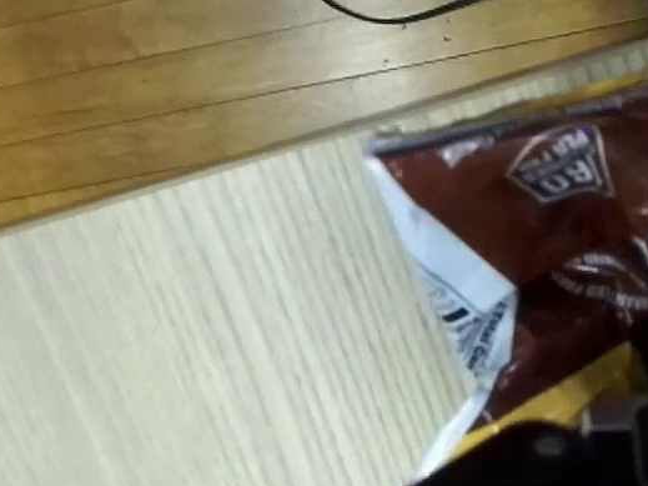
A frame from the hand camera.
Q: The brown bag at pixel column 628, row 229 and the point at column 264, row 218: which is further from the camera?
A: point at column 264, row 218
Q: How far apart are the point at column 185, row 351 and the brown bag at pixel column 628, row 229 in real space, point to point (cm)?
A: 13.9
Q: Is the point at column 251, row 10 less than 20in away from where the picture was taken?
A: Nope.
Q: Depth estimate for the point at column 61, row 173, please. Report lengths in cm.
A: 106.9
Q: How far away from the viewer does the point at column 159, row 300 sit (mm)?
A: 251
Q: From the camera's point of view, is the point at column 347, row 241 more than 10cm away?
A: Yep.
